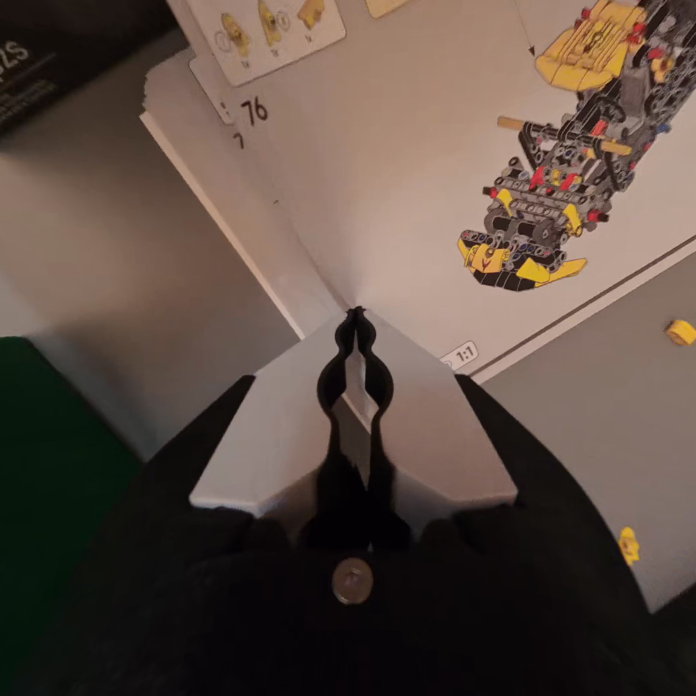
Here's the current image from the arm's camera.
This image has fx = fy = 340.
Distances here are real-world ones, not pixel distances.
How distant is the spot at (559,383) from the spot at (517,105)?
14.4 centimeters.
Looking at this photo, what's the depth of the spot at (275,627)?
4.6 centimeters.
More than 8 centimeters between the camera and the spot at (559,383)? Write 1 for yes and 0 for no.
1
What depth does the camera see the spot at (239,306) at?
16.6 centimeters.
